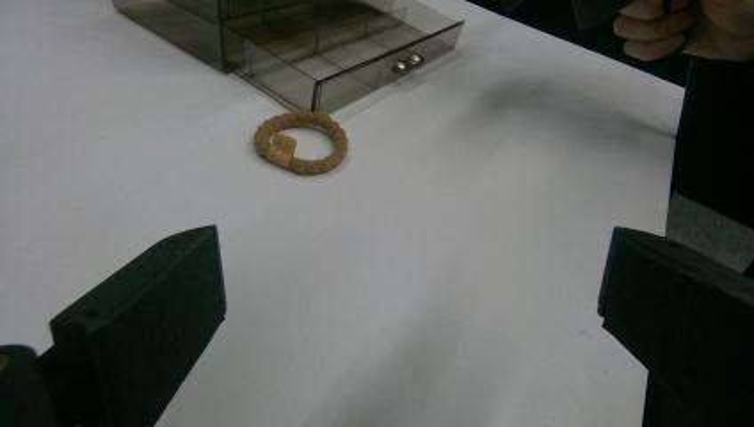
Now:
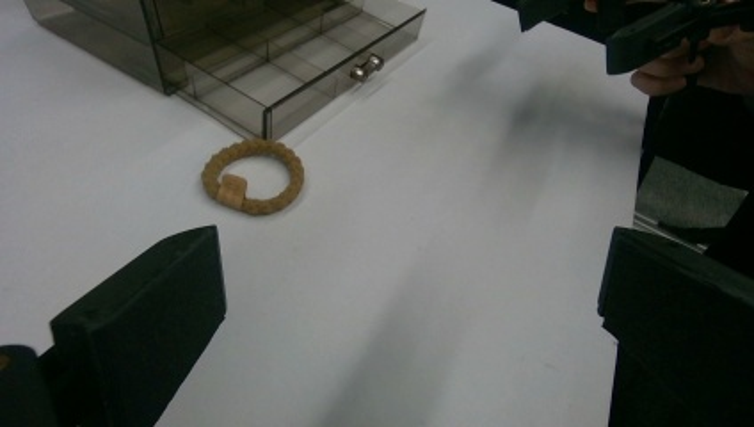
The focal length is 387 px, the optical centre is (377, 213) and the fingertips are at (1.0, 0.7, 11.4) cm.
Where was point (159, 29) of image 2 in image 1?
[227, 10]
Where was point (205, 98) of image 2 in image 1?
[259, 78]
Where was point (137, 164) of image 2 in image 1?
[195, 124]
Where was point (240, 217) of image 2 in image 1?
[287, 176]
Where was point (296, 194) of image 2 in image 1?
[340, 160]
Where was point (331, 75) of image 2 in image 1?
[376, 64]
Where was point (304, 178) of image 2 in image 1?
[348, 147]
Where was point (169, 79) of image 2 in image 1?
[229, 60]
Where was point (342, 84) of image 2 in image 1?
[384, 78]
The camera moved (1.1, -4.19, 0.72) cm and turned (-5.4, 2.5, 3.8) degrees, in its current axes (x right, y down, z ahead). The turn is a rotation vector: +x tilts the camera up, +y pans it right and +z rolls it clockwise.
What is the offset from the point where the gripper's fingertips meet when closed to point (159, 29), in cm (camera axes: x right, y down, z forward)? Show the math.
Match in image 1: (227, 10)
Lens distortion: small
Without the rotation = (227, 10) rotated by (5.4, -2.5, -3.8) degrees = (183, -32)
Parallax in y = -32 - 29 = -61 px
Pixels from centre = -32 - 213 = -245 px
Depth = (focal length · move down - pixels from centre · move ahead) / parallax = (387 · (-4.19) - (-245) · 0.72) / (-61) = (-1621.53 - (-176.4)) / (-61) = -1445.13 / (-61) = 23.7 cm
Right of the camera ≈ -13.5 cm
Down from the camera ≈ -11.4 cm
Offset = (right, down, depth) - fingertips = (-13.5, -11.4, 23.7) - (1.0, 0.7, 11.4) = (-14.5, -12.1, 12.3) cm
Between the fingers? no
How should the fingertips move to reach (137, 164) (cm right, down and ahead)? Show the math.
Match in image 1: (195, 124)
Lens distortion: small
Without the rotation = (195, 124) rotated by (5.4, -2.5, -3.8) degrees = (162, 96)
Parallax in y = 96 - 164 = -68 px
Pixels from centre = 96 - 213 = -117 px
Depth = (focal length · move down - pixels from centre · move ahead) / parallax = (387 · (-4.19) - (-117) · 0.72) / (-68) = (-1621.53 - (-84.24)) / (-68) = -1537.29 / (-68) = 22.6 cm
Right of the camera = (x - centre x) · depth / focal length = (137 - 377) · 22.6 / 387 = -14.0 cm
Down from the camera = (y - centre y) · depth / focal length = (164 - 213) · 22.6 / 387 = -2.9 cm
Offset = (right, down, depth) - fingertips = (-14.0, -2.9, 22.6) - (1.0, 0.7, 11.4) = (-15.0, -3.6, 11.2) cm
Between the fingers? no
